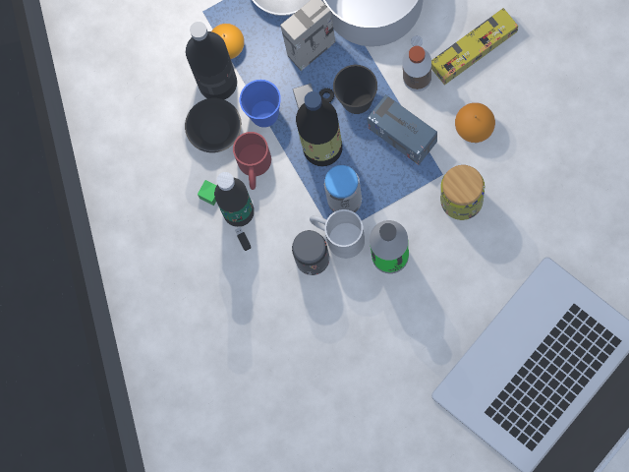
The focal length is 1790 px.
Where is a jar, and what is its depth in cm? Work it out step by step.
Position in the image: (343, 189)
Edge pixels: (325, 188), (360, 188)
Size in pixels = 360 - 325 = 35 px
True size ~ 6.3 cm
Depth = focal length * true size / size in pixels = 1790 * 6.3 / 35 = 322.2 cm
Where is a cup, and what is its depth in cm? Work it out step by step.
Position in the image: (260, 102)
Edge pixels: (260, 80), (260, 126)
Size in pixels = 126 - 80 = 46 px
True size ~ 8.7 cm
Depth = focal length * true size / size in pixels = 1790 * 8.7 / 46 = 338.5 cm
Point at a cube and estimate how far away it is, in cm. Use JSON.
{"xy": [207, 192], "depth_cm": 338.1}
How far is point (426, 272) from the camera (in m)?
3.353
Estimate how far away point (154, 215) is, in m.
3.410
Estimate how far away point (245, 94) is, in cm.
337.5
